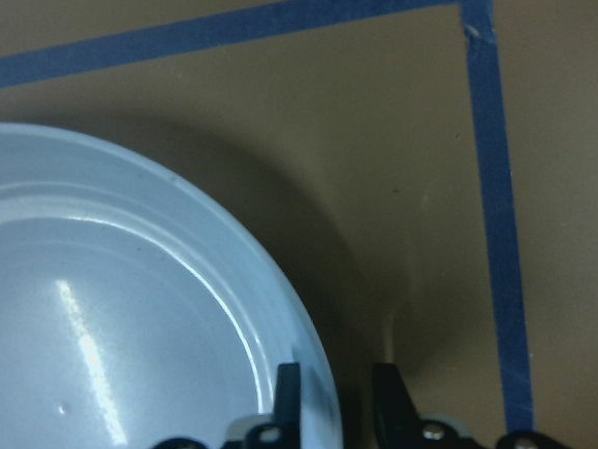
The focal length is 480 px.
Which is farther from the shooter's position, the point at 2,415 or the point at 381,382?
the point at 2,415

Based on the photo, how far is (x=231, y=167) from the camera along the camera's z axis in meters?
0.156

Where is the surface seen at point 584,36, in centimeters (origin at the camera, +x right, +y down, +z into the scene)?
(8.6, -5.7, 14.3)

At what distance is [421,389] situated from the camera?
0.453ft

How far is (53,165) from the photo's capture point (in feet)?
0.481

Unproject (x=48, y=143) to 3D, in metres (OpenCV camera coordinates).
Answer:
(-0.074, -0.024, 0.142)

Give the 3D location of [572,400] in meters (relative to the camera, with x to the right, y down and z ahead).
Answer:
(0.092, 0.059, 0.160)

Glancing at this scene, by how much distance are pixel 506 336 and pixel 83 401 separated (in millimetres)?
146

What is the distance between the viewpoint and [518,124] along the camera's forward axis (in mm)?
148

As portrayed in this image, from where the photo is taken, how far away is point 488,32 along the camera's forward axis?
0.145 m

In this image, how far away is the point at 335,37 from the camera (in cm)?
14.8

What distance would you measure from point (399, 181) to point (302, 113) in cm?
3.8

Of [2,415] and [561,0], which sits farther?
[2,415]

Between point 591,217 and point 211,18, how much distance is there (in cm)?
13.5

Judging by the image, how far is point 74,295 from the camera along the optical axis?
0.522 ft

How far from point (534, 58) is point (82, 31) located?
14.2 centimetres

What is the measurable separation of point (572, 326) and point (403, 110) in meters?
0.090

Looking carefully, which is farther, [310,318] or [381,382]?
[310,318]

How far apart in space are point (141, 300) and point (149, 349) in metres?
0.018

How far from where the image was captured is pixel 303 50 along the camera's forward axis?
14.9cm

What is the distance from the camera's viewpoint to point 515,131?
149 millimetres
